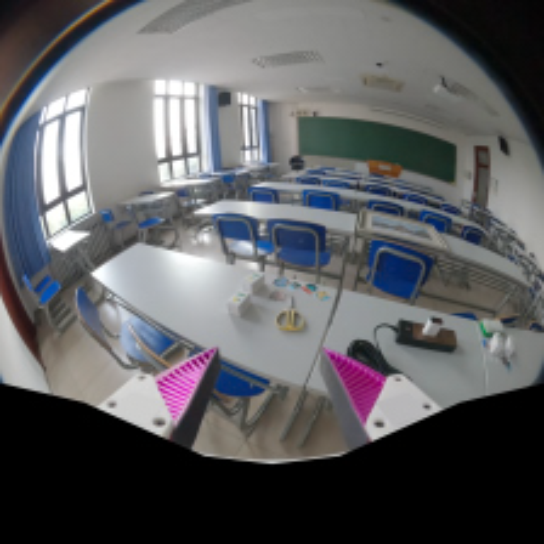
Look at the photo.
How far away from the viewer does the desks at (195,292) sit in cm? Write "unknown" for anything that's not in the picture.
74
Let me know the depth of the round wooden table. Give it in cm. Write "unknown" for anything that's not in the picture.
unknown
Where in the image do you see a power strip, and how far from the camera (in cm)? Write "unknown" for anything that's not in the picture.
(428,336), 47 cm
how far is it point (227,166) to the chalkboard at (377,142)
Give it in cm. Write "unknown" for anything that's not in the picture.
452
